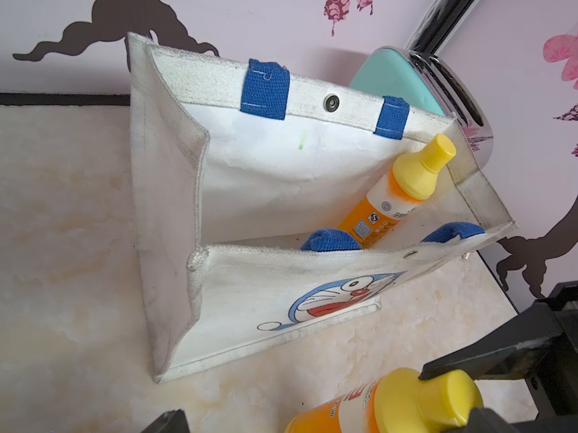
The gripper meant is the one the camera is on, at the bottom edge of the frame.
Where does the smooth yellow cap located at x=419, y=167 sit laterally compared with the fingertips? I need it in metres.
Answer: Right 0.100m.
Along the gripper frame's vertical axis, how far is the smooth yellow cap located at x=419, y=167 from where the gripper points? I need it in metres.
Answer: Up 0.022m.
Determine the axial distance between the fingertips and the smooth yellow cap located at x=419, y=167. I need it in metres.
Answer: 0.264m.
